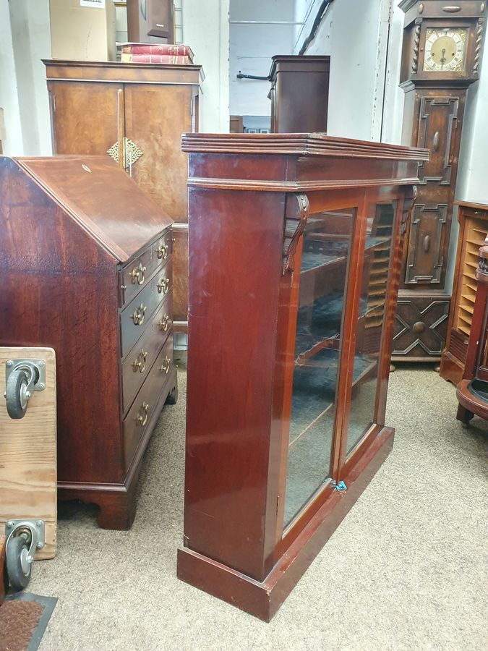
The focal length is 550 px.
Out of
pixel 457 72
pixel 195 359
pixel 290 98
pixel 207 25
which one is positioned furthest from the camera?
pixel 290 98

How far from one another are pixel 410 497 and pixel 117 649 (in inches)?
50.5

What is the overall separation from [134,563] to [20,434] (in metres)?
0.57

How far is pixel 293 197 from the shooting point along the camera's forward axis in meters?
1.29

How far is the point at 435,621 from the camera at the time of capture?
5.25ft

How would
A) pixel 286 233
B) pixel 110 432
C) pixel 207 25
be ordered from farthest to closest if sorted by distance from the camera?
pixel 207 25 → pixel 110 432 → pixel 286 233

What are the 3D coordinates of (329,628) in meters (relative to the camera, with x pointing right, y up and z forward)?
(0.24, -0.87, 1.56)

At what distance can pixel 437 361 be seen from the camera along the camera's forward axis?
3586mm

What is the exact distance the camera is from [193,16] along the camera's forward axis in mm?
4250

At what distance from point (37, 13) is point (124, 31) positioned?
63 centimetres

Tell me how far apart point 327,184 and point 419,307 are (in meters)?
2.24

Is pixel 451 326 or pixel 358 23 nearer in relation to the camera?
pixel 451 326

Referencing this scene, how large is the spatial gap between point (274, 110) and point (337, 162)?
202 inches

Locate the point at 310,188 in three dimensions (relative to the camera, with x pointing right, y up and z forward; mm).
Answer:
(161, 331, 1320)

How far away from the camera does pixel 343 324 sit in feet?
6.26

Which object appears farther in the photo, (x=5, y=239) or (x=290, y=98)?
(x=290, y=98)

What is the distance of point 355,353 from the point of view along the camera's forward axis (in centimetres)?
205

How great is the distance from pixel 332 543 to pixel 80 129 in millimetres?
2892

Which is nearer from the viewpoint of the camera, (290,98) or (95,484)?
(95,484)

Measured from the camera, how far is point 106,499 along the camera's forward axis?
192 centimetres

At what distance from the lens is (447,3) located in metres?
3.15

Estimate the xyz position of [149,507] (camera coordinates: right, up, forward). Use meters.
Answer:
(-0.37, -0.70, 2.12)

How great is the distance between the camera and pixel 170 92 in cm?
345
